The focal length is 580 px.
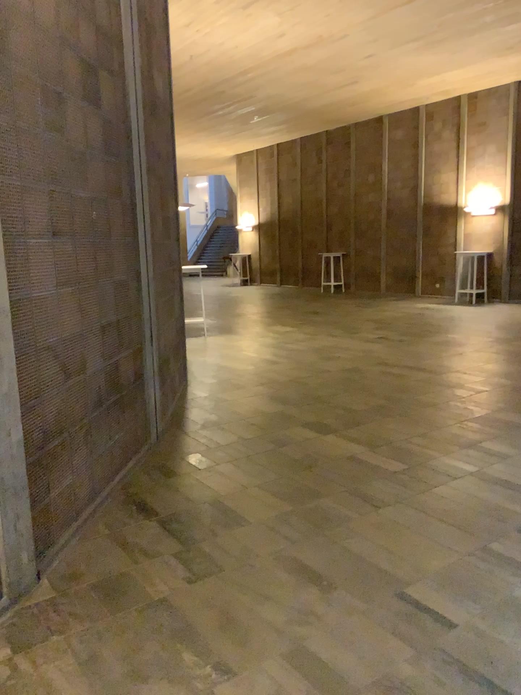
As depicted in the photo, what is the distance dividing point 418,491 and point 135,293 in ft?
7.52

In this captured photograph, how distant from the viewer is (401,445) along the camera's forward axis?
428 centimetres

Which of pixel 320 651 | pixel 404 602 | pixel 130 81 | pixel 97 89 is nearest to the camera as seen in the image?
pixel 320 651

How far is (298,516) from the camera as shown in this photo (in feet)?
10.7

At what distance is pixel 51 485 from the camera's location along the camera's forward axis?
2.83 metres

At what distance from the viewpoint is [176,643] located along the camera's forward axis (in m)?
2.24

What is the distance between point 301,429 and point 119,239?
2098 millimetres

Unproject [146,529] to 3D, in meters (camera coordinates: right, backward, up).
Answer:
(-0.61, -3.12, -1.03)

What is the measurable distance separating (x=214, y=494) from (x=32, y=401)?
53.6 inches

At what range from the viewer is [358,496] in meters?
3.46

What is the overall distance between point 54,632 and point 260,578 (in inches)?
35.4

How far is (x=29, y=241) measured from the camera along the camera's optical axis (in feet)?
8.59

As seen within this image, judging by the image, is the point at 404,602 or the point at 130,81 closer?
the point at 404,602

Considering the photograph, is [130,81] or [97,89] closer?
[97,89]

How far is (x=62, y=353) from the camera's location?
2945mm

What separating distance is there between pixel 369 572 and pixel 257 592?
1.74ft

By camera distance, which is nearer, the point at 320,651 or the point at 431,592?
the point at 320,651

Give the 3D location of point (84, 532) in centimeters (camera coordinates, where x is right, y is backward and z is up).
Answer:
(-94, -309, -103)

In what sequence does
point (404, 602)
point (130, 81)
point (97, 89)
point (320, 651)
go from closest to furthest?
1. point (320, 651)
2. point (404, 602)
3. point (97, 89)
4. point (130, 81)

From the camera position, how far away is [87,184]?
3.23 meters

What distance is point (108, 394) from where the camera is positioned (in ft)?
11.7

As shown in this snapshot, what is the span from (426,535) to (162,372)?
252 centimetres

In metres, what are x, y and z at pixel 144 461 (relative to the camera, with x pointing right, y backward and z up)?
(-0.82, -4.09, -0.86)
